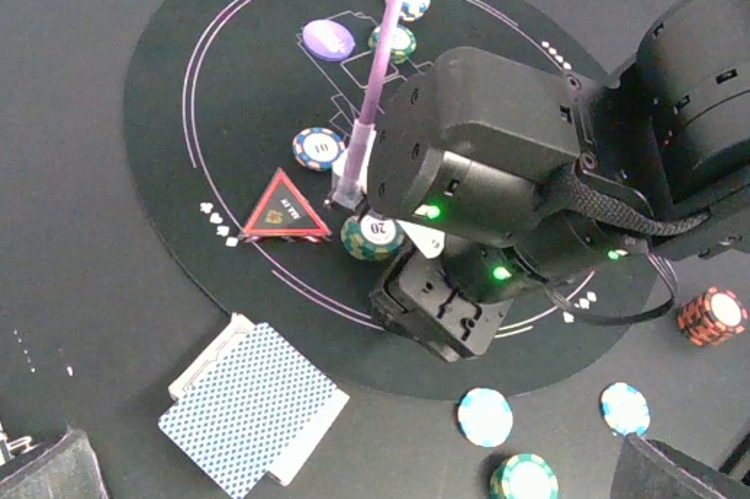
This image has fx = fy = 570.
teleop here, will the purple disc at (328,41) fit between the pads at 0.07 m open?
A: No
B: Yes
B

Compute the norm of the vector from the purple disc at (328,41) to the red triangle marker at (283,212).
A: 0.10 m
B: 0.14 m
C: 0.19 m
C

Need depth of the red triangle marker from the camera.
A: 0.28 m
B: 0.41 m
B

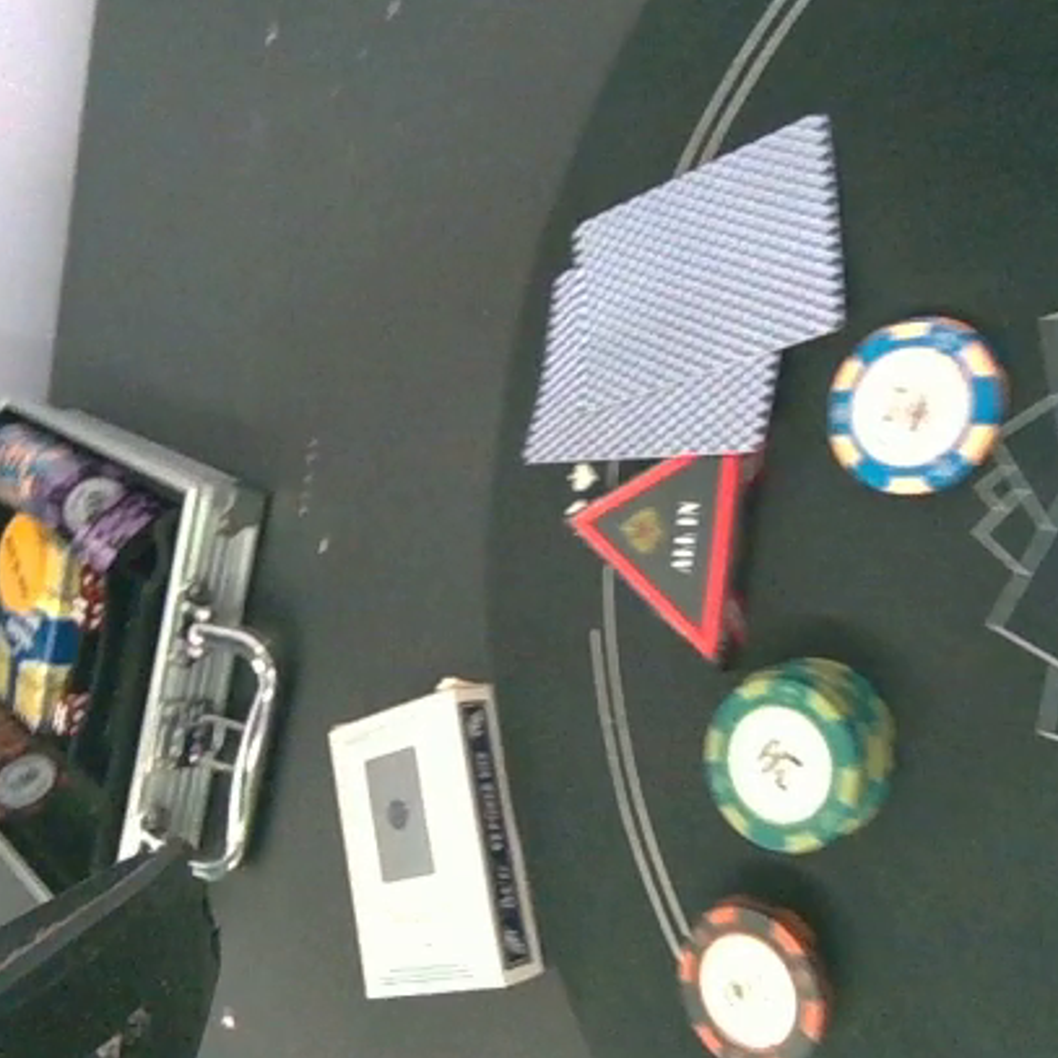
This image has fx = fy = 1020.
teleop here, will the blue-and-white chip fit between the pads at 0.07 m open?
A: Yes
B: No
A

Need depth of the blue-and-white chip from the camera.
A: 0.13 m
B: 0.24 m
B

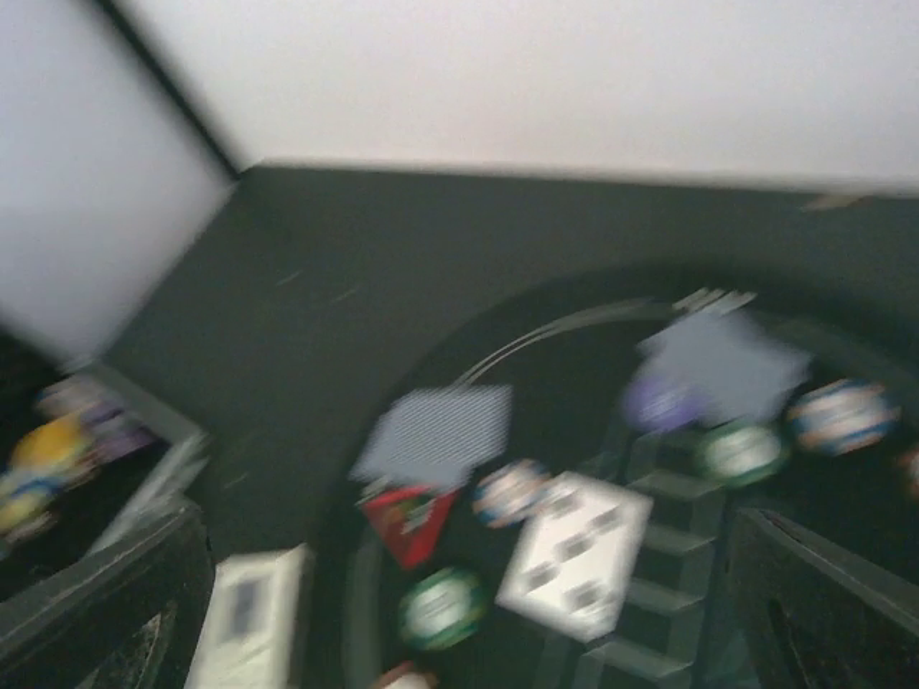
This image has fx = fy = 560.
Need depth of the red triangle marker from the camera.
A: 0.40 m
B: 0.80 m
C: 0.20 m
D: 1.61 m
A

